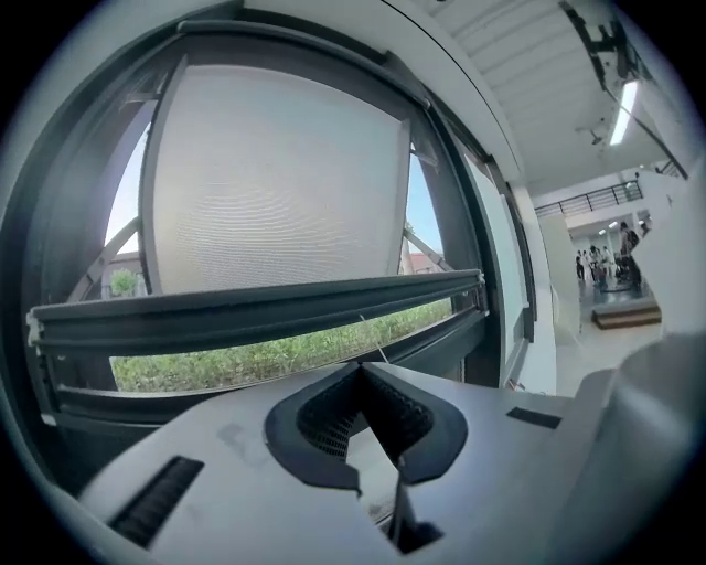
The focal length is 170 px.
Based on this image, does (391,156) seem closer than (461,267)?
No

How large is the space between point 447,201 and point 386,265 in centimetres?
31.5

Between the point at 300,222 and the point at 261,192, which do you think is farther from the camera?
the point at 300,222

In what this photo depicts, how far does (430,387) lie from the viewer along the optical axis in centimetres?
6.9

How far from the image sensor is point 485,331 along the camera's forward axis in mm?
399

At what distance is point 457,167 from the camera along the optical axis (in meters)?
0.411

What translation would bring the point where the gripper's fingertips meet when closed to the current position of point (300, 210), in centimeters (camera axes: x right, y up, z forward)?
(-16.3, 25.0, 31.8)

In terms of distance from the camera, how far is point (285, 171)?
0.375 m

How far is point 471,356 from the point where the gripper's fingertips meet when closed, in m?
0.519

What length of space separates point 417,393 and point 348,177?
559 mm

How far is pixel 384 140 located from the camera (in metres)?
0.498

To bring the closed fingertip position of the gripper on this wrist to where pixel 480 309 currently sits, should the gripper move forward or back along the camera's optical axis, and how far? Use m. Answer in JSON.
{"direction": "forward", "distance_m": 0.271}

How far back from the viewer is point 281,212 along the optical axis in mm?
404

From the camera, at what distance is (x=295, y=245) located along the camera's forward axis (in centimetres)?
44.5

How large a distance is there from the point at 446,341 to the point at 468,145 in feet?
6.577

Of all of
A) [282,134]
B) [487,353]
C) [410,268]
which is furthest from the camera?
[410,268]

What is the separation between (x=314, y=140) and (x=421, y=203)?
410 mm

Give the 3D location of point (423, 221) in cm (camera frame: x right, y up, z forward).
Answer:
(23.8, 21.6, 55.7)

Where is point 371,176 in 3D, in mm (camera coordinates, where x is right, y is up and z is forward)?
(49, 360, 513)

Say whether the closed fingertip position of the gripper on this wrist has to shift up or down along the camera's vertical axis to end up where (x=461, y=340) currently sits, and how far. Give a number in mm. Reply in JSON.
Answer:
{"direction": "down", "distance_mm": 69}

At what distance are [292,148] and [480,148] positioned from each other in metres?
2.116

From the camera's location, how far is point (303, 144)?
374 mm

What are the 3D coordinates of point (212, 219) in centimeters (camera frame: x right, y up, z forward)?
(-34.7, 15.0, 31.3)

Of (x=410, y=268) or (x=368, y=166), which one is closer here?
(x=368, y=166)

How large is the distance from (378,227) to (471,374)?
597 mm

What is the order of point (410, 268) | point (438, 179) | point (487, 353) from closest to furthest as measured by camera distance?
1. point (487, 353)
2. point (438, 179)
3. point (410, 268)

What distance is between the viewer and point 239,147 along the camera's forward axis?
11.58 inches
